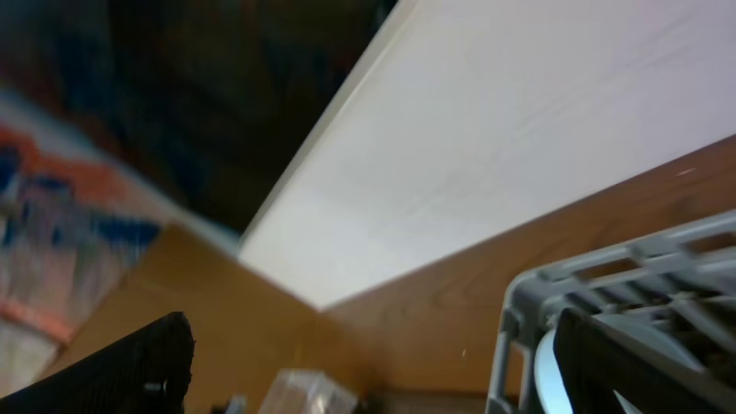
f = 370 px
- the spot at pixel 208,236 or the spot at pixel 641,39 nearer to camera
Tell me briefly.
- I'd say the spot at pixel 641,39.
- Compute the depth of the spot at pixel 293,244 in camera coordinates. Tell me briefly.
- It's roughly 1.045 m from the lens.
- Depth estimate for the spot at pixel 188,349, please. Tell me briefly.
- Around 0.095 m.
- What is the distance between the camera and the spot at pixel 682,136? Tell me briefly.
- I'd say 0.423 m.
- Estimate the distance from the camera to the spot at pixel 123,243. Tell me briefly.
- Depth: 1.143 m.
